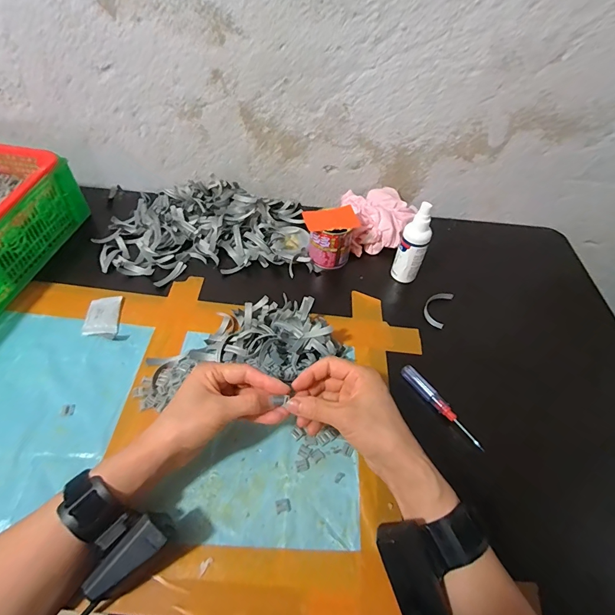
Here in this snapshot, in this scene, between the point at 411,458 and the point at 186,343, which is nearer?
the point at 411,458

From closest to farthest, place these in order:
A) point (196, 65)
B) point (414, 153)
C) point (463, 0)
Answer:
1. point (463, 0)
2. point (196, 65)
3. point (414, 153)

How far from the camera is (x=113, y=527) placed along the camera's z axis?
11.83 inches

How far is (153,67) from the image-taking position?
54.2 centimetres

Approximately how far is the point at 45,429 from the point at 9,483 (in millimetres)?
54

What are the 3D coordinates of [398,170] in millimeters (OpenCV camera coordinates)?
(157, -236, 637)

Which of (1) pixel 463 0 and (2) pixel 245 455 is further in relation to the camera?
(1) pixel 463 0

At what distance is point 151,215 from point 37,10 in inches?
11.52

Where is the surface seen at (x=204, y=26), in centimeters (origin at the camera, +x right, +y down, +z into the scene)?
(-13.9, -37.9, 50.0)

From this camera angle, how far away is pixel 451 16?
0.477 metres

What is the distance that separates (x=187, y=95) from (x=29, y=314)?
389 millimetres

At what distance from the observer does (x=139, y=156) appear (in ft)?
2.122

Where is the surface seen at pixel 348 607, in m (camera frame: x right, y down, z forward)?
(0.035, 0.257, 0.317)

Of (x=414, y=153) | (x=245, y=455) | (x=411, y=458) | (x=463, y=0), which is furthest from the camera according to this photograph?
(x=414, y=153)

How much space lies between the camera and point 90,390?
42.7cm

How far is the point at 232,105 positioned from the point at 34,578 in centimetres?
60.2

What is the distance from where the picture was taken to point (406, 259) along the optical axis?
21.29 inches

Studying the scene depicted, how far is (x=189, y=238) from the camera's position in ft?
1.937

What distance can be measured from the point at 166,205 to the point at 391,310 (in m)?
0.427

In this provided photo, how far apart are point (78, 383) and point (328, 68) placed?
53.2 cm

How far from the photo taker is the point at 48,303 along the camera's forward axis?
0.505 m

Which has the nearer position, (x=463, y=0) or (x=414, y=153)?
(x=463, y=0)

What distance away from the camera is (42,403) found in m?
0.409
